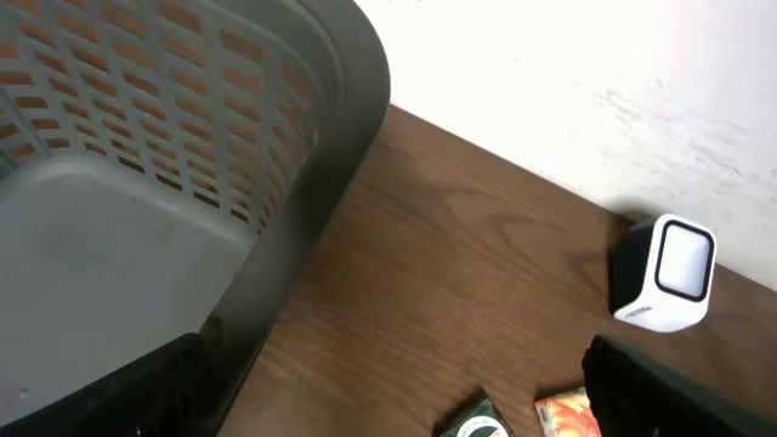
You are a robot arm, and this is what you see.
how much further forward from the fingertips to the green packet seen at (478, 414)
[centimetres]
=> About 17.7 cm.
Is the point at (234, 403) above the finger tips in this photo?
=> No.
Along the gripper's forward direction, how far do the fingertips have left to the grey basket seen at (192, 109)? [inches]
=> About 7.5 in.
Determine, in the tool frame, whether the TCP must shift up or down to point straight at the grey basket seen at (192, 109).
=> Up.
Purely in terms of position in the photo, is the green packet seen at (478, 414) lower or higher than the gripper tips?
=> Lower.
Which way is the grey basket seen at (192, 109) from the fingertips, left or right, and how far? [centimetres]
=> 13.0 cm to the left.
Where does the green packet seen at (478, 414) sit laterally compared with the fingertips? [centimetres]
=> 8.2 cm to the right.
